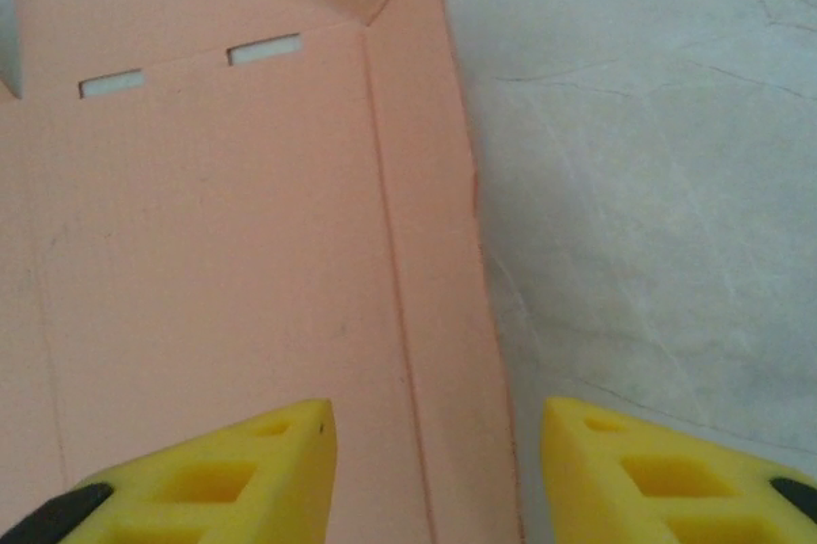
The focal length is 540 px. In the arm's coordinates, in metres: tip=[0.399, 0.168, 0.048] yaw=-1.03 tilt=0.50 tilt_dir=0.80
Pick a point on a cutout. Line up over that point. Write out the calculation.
Cutout: pixel (249, 53)
Going straight down, the gripper lands at: (455, 378)
Offset right in the picture ≈ -0.052 m
Offset up in the picture ≈ 0.082 m
Picture right, in the arm's axes = (cos(yaw), sin(yaw)) = (cos(-1.03), sin(-1.03)) = (0.515, -0.857)
Picture up, in the arm's axes = (-sin(yaw), cos(yaw)) = (0.857, 0.515)
Move = offset right × picture right + offset up × picture up = -0.052 × (0.515, -0.857) + 0.082 × (0.857, 0.515) = (0.043, 0.087) m
Goal = tip + move = (0.399, 0.168) + (0.043, 0.087) = (0.442, 0.255) m
Distance to move = √(0.043² + 0.087²) = 0.097 m
Lined up before moving (within 0.02 m)? 0.097 ≥ 0.02, so no
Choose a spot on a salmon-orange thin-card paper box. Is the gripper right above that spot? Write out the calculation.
Salmon-orange thin-card paper box: pixel (239, 220)
Going straight down, the gripper lands at: (455, 378)
Offset right in the picture ≈ -0.056 m
Offset up in the picture ≈ 0.038 m
Picture right, in the arm's axes = (cos(yaw), sin(yaw)) = (cos(-1.03), sin(-1.03)) = (0.515, -0.857)
Picture up, in the arm's axes = (-sin(yaw), cos(yaw)) = (0.857, 0.515)
Move = offset right × picture right + offset up × picture up = -0.056 × (0.515, -0.857) + 0.038 × (0.857, 0.515) = (0.004, 0.068) m
Goal = tip + move = (0.399, 0.168) + (0.004, 0.068) = (0.403, 0.236) m
Distance to move = √(0.004² + 0.068²) = 0.068 m
Lined up (within 0.02 m)? 0.068 ≥ 0.02, so no
